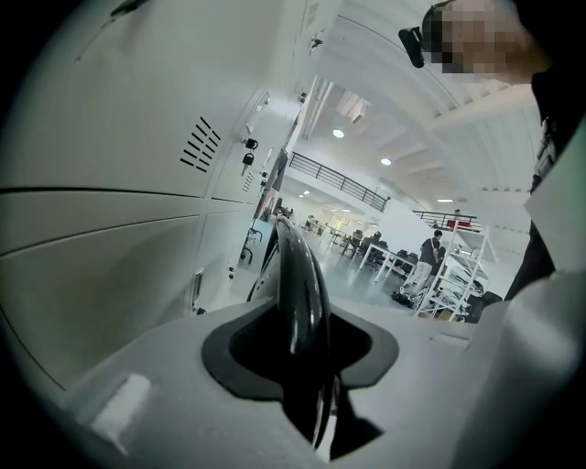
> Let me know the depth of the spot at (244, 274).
131.0cm
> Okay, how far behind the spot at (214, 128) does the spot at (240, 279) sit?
116.1cm
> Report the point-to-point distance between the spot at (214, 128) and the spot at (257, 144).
12.3cm
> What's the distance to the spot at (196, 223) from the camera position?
21.2cm
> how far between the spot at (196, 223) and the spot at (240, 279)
127.2cm
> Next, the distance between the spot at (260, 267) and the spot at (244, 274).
23.2cm
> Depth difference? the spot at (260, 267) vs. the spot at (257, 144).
125.1cm
